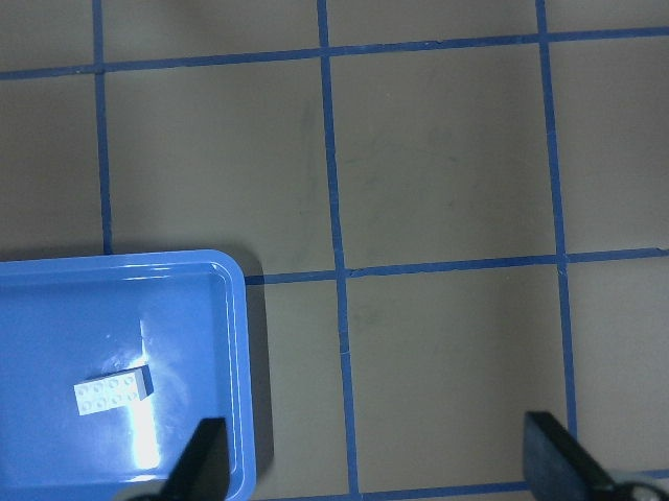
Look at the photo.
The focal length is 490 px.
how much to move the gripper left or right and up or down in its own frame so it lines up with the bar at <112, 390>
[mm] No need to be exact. Shift 242 mm to the left and 123 mm down.
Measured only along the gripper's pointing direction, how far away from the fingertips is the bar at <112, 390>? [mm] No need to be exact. The bar at <112, 390> is 324 mm ahead.
